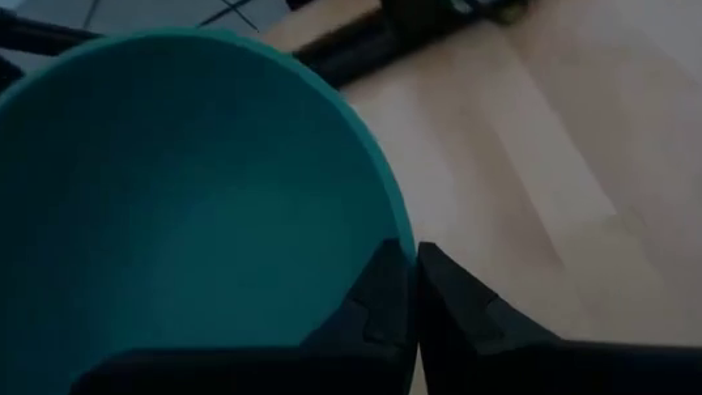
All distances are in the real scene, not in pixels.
The estimated distance from the spot at 601,135 to the spot at 211,285 is 27.3 centimeters.
Comparing the spot at 588,37 with the spot at 601,135, the object at greater depth is the spot at 588,37.
From the viewpoint of this photo, the spot at 267,321 is 15.0 centimeters away.
Measured from the camera, the spot at 211,285 is 15.6 centimeters away.
Looking through the camera, the spot at 594,221 is about 26.0 centimeters away.
Between the spot at 459,3 and the spot at 697,200, the lens is nearest to the spot at 697,200.
The distance of the spot at 697,200 from the spot at 267,321 is about 25.4 centimeters.
